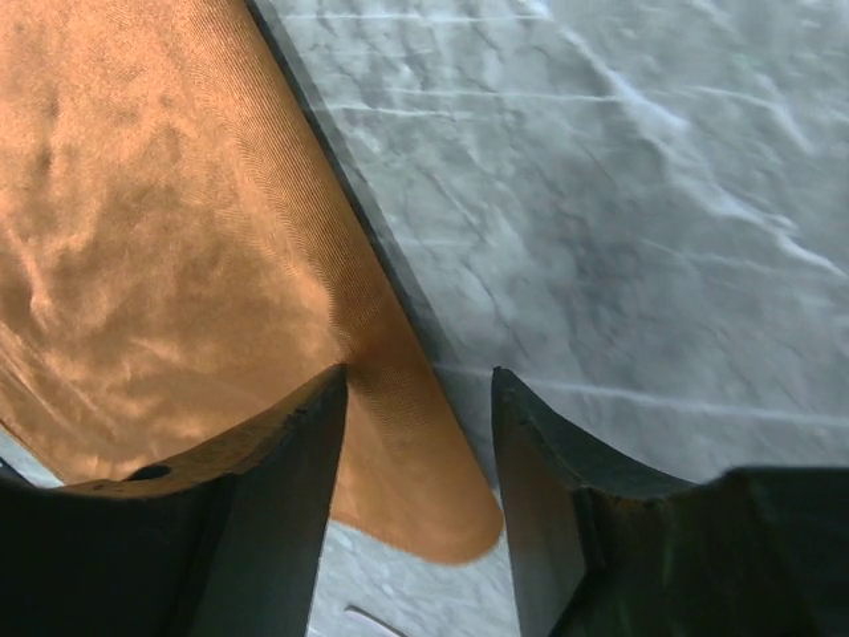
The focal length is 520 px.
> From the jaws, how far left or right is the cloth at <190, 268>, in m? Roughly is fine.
0.07 left
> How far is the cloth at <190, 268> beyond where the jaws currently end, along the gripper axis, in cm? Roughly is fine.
4
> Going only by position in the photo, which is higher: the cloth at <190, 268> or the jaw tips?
the cloth at <190, 268>
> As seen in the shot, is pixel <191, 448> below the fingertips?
yes
